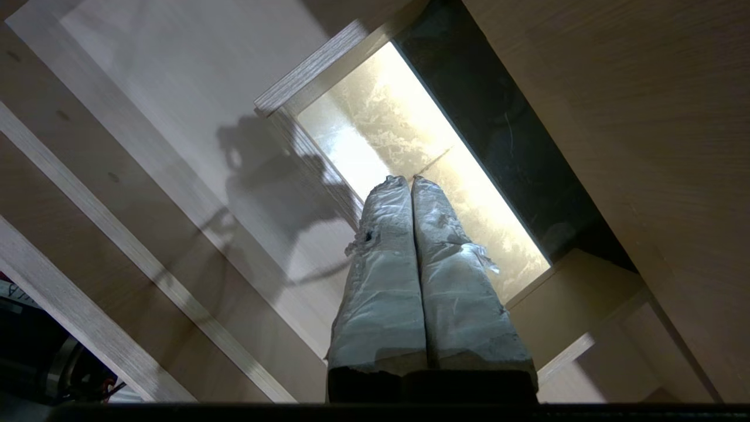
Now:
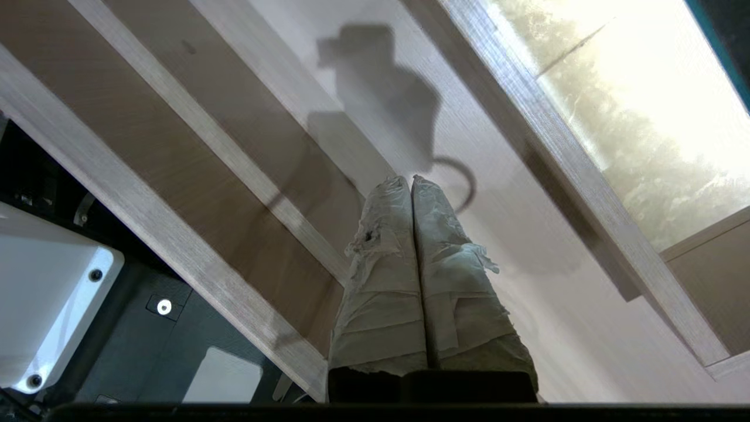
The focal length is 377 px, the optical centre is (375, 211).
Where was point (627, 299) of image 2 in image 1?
hidden
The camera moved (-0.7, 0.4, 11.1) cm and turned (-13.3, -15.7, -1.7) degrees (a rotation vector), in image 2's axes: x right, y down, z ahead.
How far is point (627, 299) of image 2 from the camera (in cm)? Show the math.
Same point in image 1: hidden, so can't triangulate
Estimated depth ~ 41.8 cm
